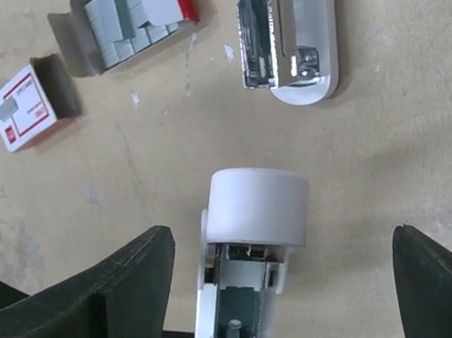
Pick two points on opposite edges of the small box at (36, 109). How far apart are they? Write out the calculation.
Real size ≈ 4.0 cm
Edges: (17, 73), (49, 133)
Size in pixels = √((49 − 17)² + (133 − 73)²) = 68 px
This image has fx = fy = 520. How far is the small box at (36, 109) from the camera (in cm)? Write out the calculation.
Distance from the camera = focal length × real size / size in pixels = 520 × 4.0 / 68 = 30.6 cm
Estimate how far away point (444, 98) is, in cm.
17.5
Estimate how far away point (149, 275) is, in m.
0.123
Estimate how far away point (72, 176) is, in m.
0.324
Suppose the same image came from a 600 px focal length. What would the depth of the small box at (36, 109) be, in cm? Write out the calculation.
Distance from the camera = focal length × real size / size in pixels = 600 × 4.0 / 68 = 35.3 cm
